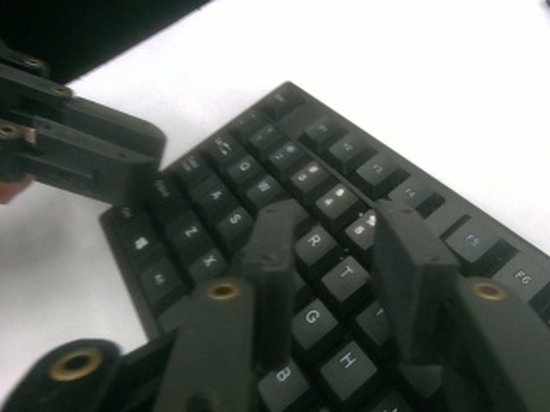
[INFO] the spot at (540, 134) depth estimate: 165 mm
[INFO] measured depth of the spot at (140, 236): 178 mm
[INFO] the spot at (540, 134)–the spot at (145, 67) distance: 286 mm
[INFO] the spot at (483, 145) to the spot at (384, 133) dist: 49 mm
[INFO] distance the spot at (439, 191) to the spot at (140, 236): 133 mm
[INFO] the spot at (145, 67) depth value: 315 mm
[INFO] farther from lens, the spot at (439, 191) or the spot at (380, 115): the spot at (380, 115)
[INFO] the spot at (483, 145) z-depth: 171 mm
